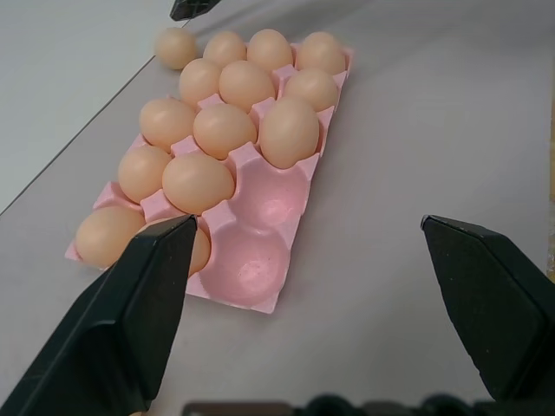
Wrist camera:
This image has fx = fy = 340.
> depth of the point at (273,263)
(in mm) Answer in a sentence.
It's about 197 millimeters away.
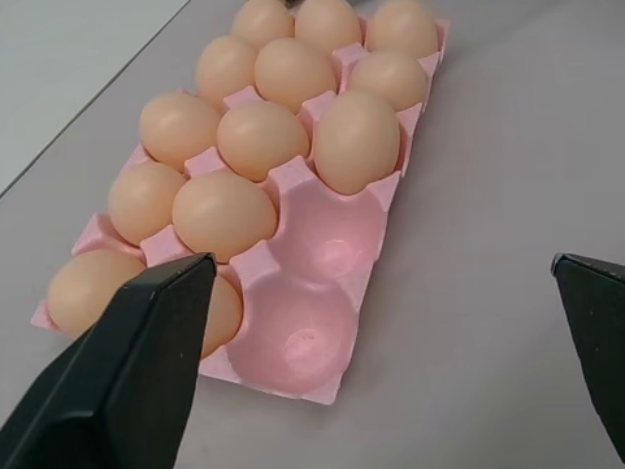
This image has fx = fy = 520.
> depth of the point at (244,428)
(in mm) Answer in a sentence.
It's about 198 millimeters away.
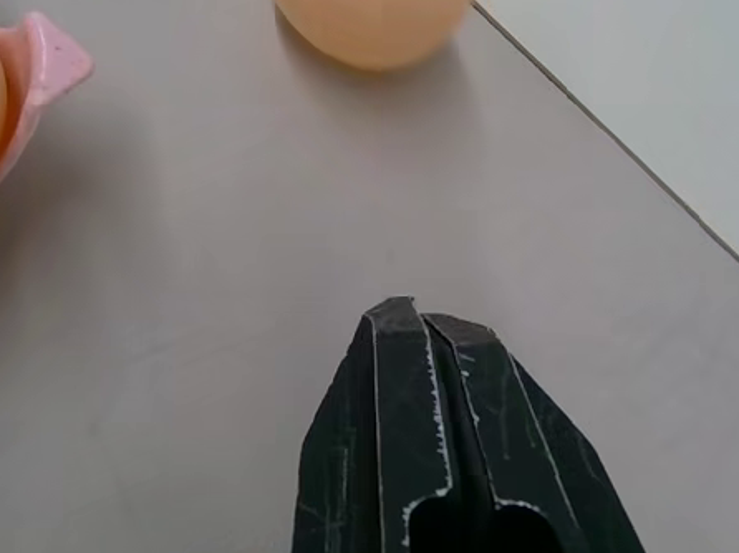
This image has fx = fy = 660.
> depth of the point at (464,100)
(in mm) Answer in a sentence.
It's about 159 millimeters away.
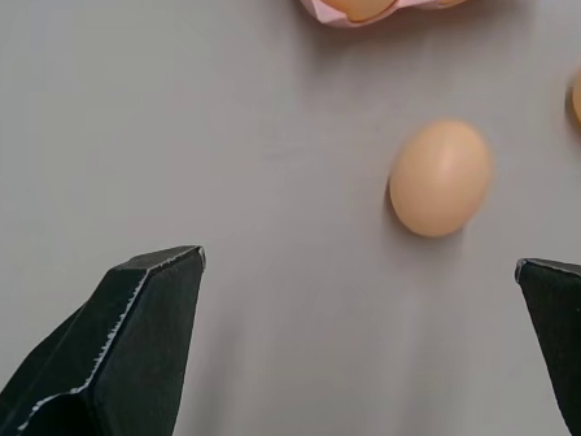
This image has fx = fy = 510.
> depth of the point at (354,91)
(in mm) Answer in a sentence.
It's about 225 millimeters away.
